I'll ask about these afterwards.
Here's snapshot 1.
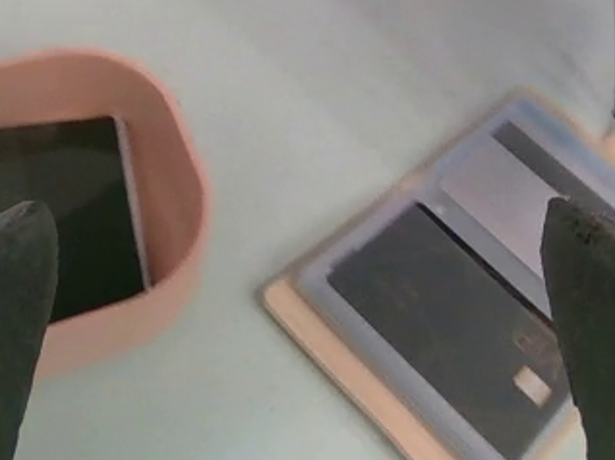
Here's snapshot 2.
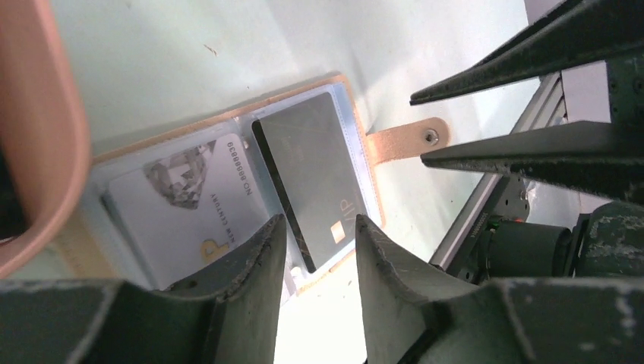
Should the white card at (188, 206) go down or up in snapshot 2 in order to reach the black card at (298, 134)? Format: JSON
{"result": "up"}
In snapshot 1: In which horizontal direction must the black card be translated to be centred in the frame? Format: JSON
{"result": "left"}
